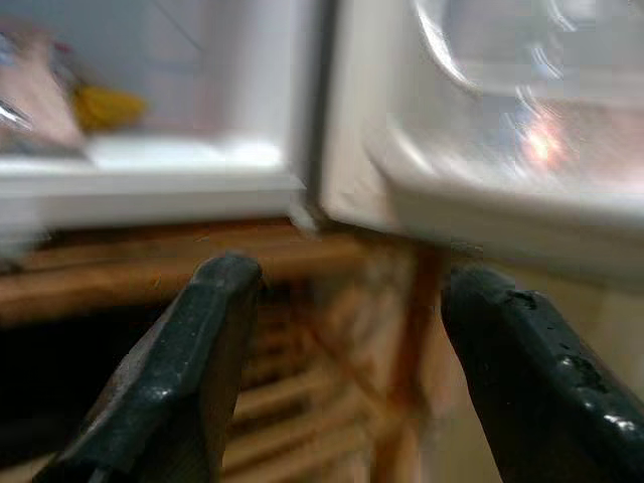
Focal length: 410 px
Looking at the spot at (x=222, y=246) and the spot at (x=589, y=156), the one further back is the spot at (x=222, y=246).
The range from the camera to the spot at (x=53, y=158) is 23.4 centimetres.
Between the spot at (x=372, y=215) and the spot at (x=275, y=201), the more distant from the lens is the spot at (x=275, y=201).
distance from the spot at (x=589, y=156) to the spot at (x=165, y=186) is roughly 23.0 centimetres
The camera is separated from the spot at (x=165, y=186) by 26.0 centimetres.
